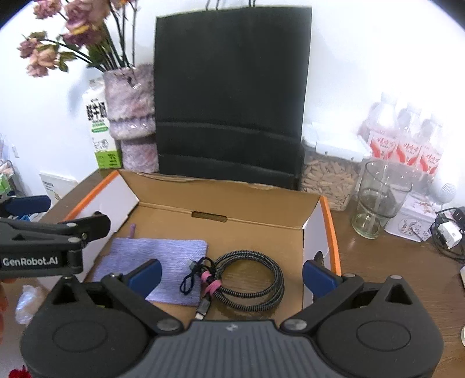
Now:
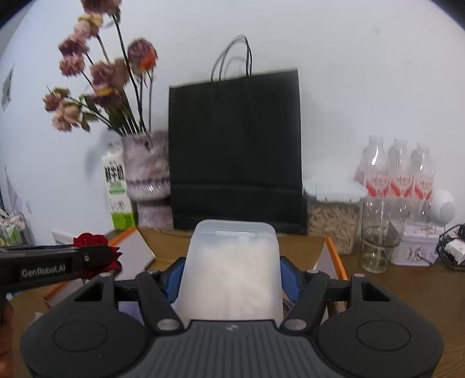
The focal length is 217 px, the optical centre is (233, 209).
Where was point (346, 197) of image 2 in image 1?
[348, 155]
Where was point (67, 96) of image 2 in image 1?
[44, 38]
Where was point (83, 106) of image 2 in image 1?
[61, 46]
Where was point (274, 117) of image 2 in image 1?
[278, 56]
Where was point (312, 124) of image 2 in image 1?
[320, 67]
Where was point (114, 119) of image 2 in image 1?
[94, 55]
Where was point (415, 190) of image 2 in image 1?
[420, 161]
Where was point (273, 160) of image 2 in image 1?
[271, 103]
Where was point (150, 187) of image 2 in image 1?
[134, 126]
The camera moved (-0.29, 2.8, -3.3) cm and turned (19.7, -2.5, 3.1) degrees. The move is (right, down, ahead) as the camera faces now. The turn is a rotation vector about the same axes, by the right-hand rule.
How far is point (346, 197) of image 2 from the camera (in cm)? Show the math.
Match in image 1: (348, 155)
Lens distortion: too large to triangulate
Depth ≈ 32.8 cm
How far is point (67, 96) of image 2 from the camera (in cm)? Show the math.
Match in image 1: (44, 38)
Lens distortion: too large to triangulate
Depth ≈ 38.4 cm
